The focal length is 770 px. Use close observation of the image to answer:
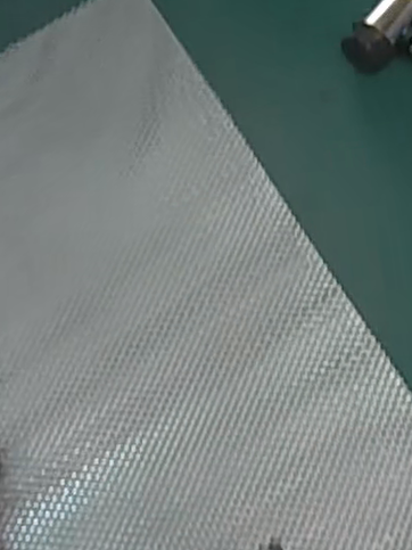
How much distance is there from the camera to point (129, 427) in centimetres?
38.8

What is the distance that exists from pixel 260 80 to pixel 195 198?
7.6 cm

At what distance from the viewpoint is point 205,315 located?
0.394 meters

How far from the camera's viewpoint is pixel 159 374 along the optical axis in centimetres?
39.1

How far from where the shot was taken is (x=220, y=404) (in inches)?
15.28

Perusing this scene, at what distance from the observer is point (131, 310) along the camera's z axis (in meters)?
0.397

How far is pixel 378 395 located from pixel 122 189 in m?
0.164

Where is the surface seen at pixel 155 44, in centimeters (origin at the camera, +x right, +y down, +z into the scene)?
(-2.9, -12.8, 41.9)

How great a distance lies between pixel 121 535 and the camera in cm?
38.0

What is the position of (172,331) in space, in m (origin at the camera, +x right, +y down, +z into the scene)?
(-0.017, 0.027, 0.395)

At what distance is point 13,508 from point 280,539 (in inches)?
4.83

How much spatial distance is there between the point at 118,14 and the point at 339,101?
135 mm

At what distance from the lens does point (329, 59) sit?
41.7cm

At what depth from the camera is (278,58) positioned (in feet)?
1.370

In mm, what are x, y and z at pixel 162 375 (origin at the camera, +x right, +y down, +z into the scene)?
(-21, 47, 391)

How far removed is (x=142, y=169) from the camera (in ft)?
1.341

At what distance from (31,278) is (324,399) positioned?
0.157 metres

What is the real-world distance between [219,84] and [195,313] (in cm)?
12.4
